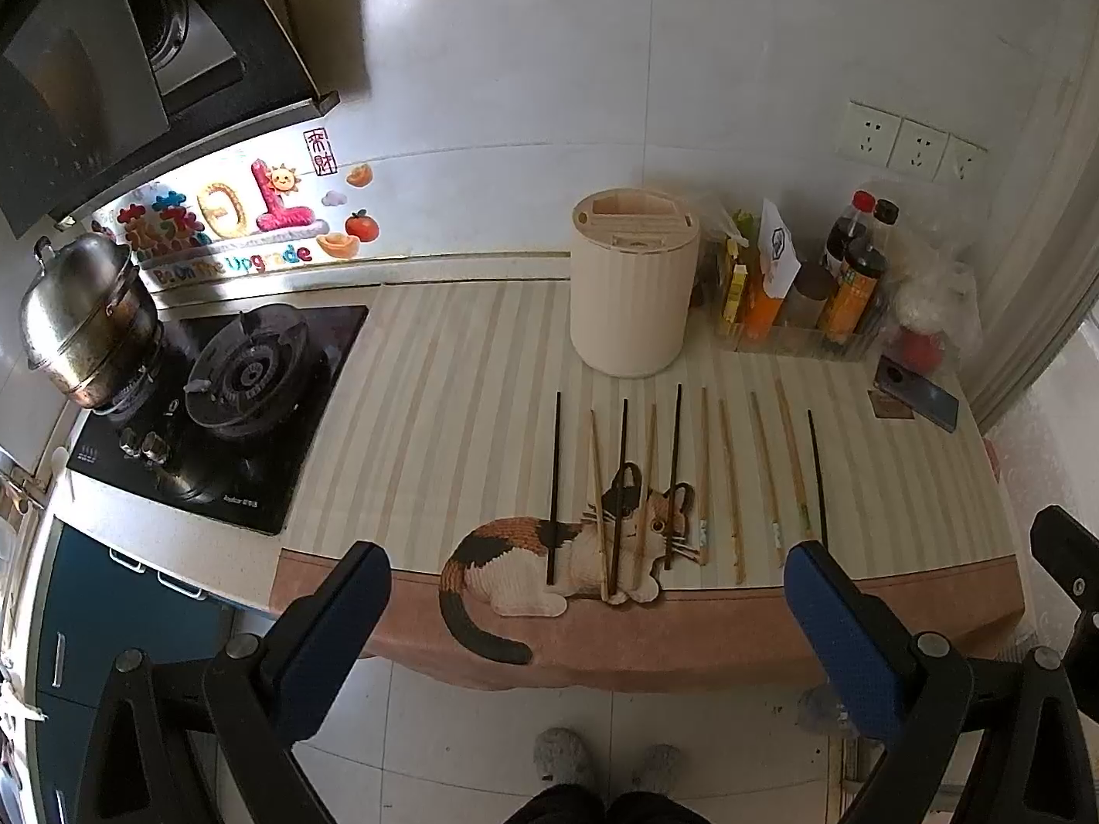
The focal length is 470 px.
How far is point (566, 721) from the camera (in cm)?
89.9
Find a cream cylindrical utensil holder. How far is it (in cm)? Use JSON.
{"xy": [634, 283], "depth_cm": 43.8}
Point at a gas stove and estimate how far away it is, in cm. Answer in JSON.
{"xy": [220, 406], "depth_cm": 48.9}
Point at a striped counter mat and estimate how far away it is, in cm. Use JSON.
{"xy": [460, 422], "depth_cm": 51.6}
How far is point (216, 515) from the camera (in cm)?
43.0
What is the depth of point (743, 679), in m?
0.393
